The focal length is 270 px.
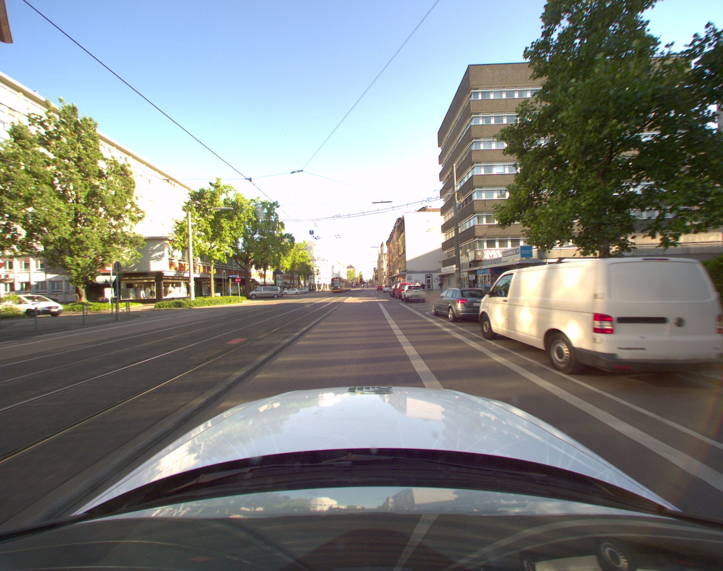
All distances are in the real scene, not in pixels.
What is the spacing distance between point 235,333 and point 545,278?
8627mm

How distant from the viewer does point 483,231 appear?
32.5 metres

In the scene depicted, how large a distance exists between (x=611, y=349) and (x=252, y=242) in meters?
43.5

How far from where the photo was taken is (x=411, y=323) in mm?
10793

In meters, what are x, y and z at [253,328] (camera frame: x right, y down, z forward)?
(-4.03, 1.57, 9.63)

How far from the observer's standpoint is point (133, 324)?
13.4 m

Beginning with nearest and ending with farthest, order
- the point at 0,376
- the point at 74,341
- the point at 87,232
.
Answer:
the point at 0,376, the point at 74,341, the point at 87,232

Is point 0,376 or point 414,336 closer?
point 0,376

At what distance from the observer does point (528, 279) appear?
5.77m

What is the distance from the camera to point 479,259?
3197cm

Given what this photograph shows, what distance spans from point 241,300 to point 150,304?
11606 mm

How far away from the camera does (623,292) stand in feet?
13.0

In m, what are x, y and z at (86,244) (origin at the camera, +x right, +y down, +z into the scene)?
(-27.08, -3.76, 26.13)

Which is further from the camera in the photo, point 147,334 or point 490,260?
point 490,260

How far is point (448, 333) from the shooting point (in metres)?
8.52

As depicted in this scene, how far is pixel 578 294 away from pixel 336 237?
63.7ft

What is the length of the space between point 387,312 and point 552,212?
29.2ft

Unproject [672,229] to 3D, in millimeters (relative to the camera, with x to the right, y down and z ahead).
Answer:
(9412, -1651, 8309)

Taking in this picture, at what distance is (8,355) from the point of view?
6568 mm

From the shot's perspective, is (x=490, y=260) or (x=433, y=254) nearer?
(x=490, y=260)

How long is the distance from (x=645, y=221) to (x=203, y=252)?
39.2 meters

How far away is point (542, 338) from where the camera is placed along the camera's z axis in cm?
513

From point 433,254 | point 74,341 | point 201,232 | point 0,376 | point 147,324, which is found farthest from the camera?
point 433,254
